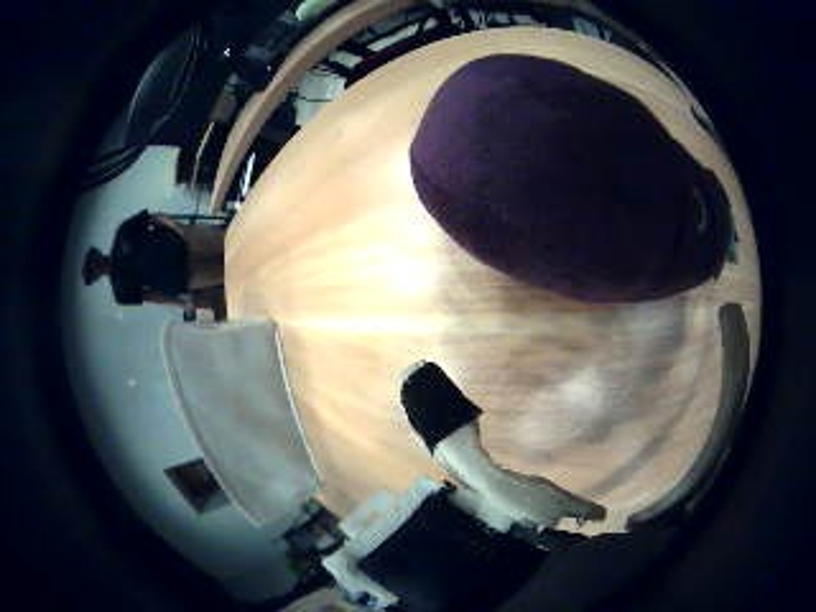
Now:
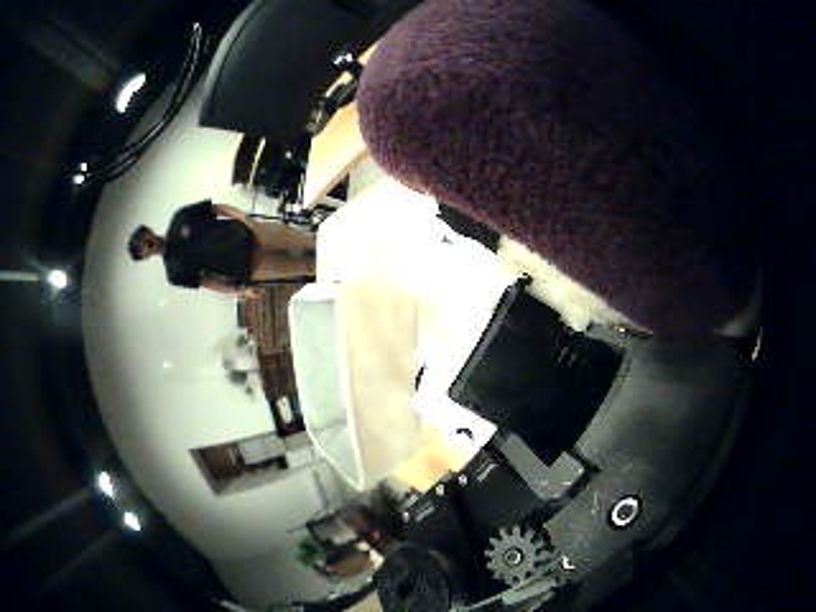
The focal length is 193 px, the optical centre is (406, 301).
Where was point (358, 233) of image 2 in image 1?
[243, 244]
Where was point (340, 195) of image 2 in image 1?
hidden
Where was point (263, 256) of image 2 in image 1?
[197, 265]
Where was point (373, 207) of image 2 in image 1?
[252, 213]
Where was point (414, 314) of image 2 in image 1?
[271, 353]
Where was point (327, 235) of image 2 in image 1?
[229, 245]
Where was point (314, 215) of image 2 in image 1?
hidden
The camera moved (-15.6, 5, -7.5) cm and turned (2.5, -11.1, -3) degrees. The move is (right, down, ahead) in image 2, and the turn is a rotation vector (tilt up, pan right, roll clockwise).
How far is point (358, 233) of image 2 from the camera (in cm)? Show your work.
In image 1: (243, 244)
Lens distortion: too large to triangulate
Estimated depth ~ 47.4 cm
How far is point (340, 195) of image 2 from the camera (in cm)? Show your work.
In image 1: hidden, so can't triangulate
Estimated depth ~ 198.1 cm
